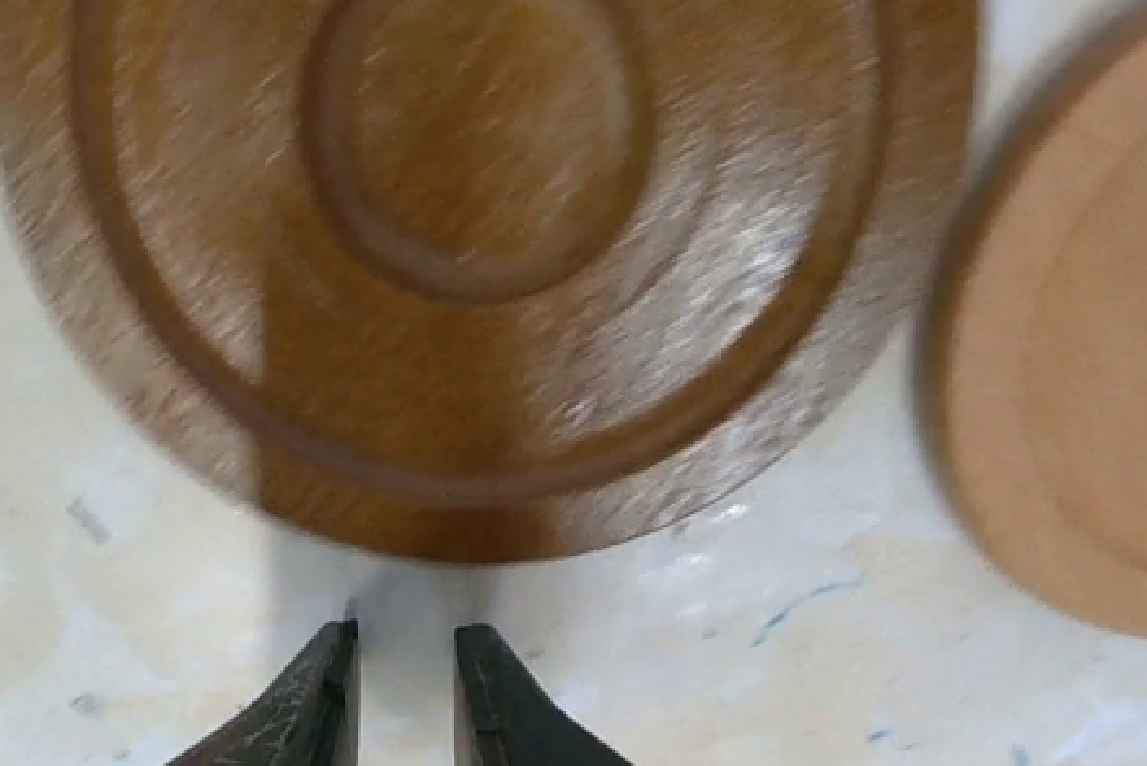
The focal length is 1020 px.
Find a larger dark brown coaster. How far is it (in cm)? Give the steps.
Position in the image: (478, 203)
Edges: (14, 210), (945, 210)
Size in the image = 945 - 14 = 931 px
True size ≈ 10.8 cm
Depth = focal length · true size / size in the image = 1020 · 10.8 / 931 = 11.8 cm
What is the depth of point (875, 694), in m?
0.15
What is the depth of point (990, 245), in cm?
12.2
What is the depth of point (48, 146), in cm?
11.4
